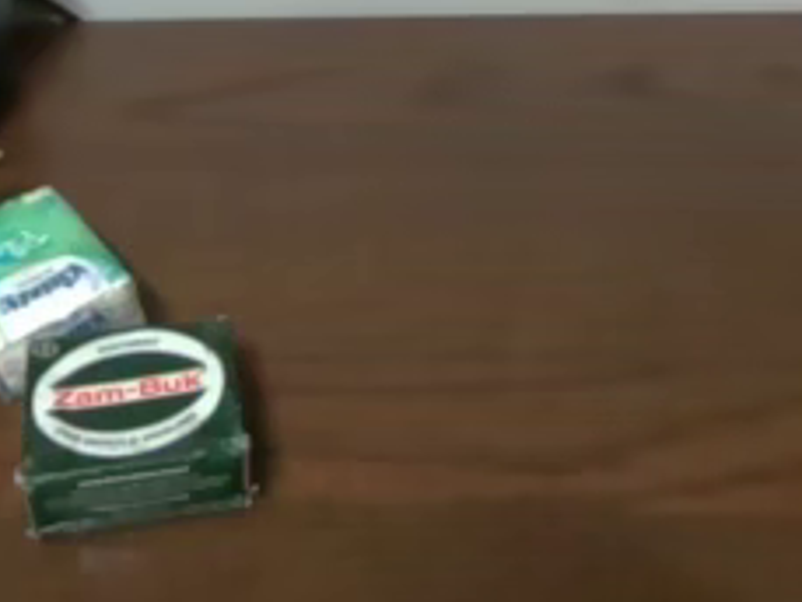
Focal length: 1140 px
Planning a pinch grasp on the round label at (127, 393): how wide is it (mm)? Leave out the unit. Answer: 55
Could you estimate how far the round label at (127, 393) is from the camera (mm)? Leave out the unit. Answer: 326
